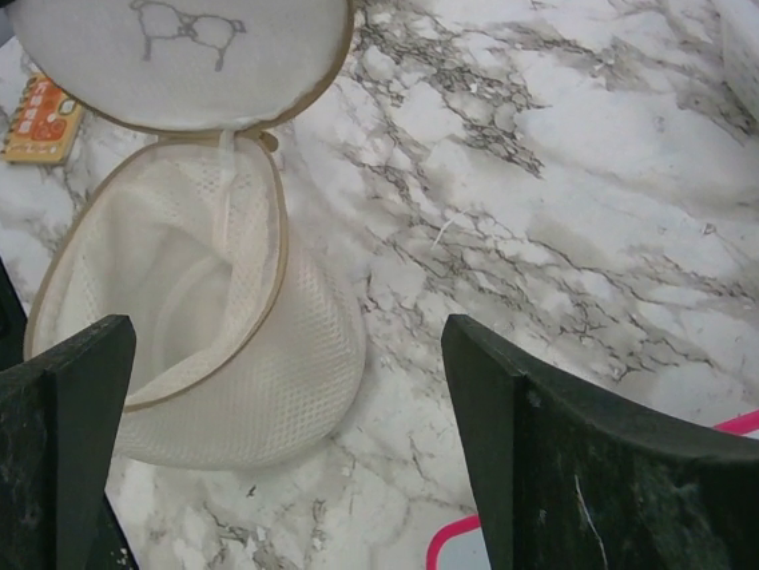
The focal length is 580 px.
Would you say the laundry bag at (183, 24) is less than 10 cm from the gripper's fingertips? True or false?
false
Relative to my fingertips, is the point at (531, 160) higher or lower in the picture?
higher
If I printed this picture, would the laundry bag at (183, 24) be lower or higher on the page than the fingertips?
higher
